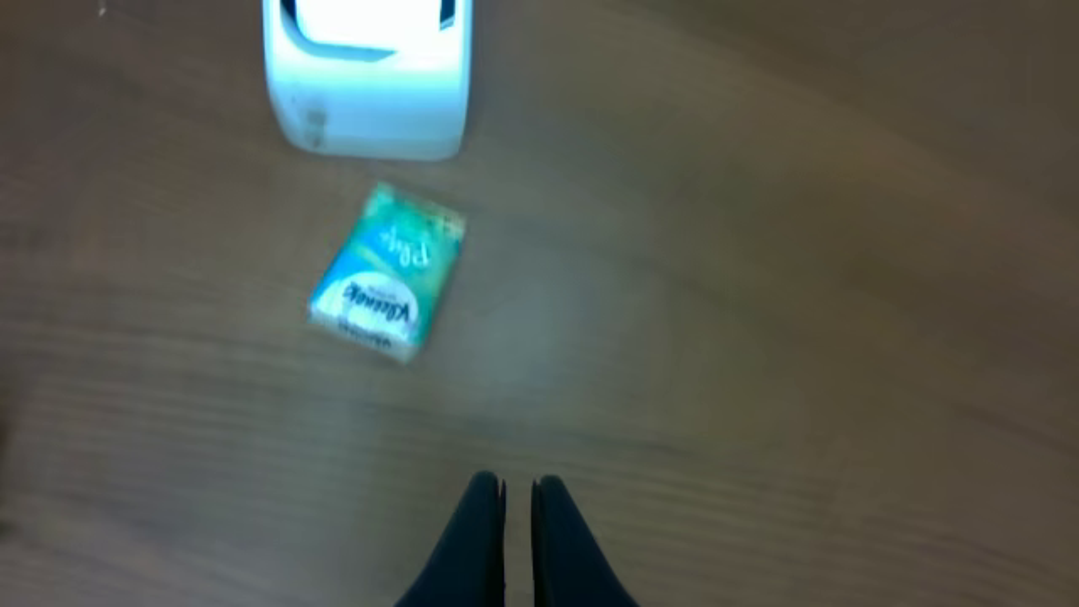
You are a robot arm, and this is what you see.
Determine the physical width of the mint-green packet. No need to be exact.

5 cm

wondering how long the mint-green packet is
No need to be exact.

8 cm

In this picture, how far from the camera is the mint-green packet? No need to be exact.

27 cm

